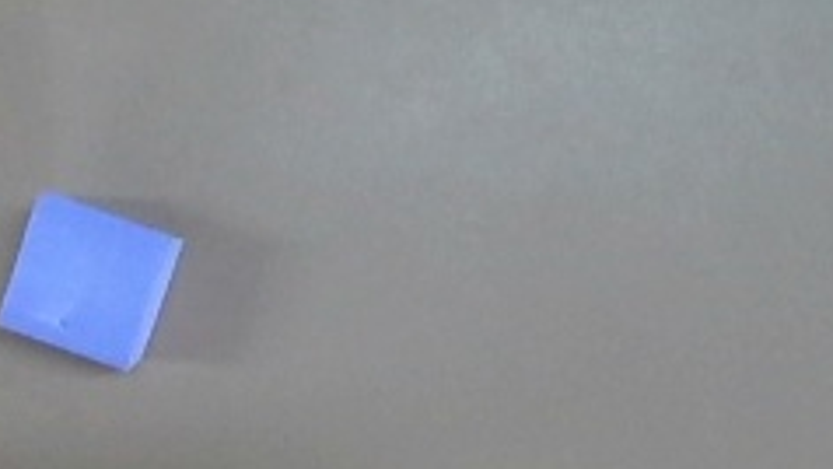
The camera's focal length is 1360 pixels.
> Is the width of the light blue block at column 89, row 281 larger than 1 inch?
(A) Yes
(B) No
(A) Yes
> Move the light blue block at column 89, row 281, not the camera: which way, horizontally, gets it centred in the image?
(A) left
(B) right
(B) right
